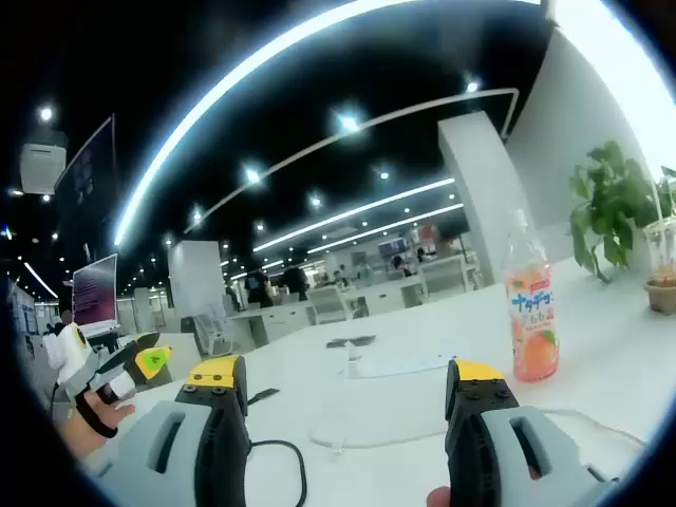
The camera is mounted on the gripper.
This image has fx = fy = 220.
sensor-to-point at (221, 316) distance ... 3.44 m
the point at (261, 294) depth (from camera) ... 4.34 m
depth at the point at (444, 191) ... 4.41 m
the point at (217, 321) depth value ... 3.09 m
foreground pick, the point at (537, 280) vs the point at (179, 135) ... The point at (537, 280)
3D distance between the point at (217, 321) and the point at (221, 316) ... 0.37 m
